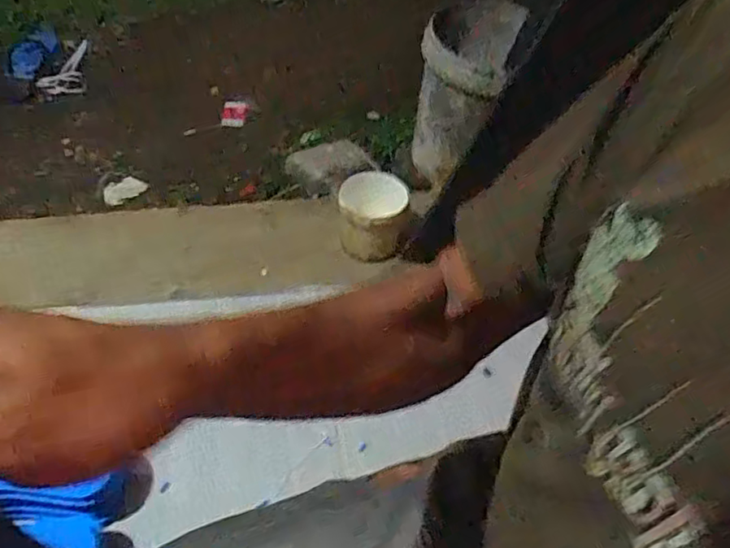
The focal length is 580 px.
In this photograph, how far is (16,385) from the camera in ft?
0.521

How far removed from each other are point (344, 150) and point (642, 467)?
4.360 feet

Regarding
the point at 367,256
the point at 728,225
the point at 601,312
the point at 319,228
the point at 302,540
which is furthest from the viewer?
the point at 319,228

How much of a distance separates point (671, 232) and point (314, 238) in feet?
3.467

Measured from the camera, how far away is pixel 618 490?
0.772 ft

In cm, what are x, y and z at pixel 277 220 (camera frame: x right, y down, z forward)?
(-18.1, -11.0, 121.2)

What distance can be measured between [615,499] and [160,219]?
103.6cm

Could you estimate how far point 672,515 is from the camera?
8.45 inches

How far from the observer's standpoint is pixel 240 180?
145.6cm

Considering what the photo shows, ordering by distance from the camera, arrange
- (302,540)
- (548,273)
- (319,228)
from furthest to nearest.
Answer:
1. (319,228)
2. (302,540)
3. (548,273)

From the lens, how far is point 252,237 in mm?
1202

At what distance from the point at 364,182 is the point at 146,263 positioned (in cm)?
43.8

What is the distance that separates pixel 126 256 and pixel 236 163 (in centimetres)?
46.5

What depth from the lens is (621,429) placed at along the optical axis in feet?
0.763

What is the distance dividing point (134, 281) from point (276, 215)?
30.6cm

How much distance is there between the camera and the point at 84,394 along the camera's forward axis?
16.7 centimetres

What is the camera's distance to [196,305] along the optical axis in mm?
858

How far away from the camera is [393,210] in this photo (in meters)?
1.020

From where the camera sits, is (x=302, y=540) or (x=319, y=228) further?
(x=319, y=228)

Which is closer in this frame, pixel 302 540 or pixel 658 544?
pixel 658 544

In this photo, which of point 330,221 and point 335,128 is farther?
point 335,128

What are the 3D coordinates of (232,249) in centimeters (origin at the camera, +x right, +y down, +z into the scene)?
(-26.8, -5.0, 118.5)

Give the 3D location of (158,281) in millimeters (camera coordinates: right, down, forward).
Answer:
(-394, 15, 1116)
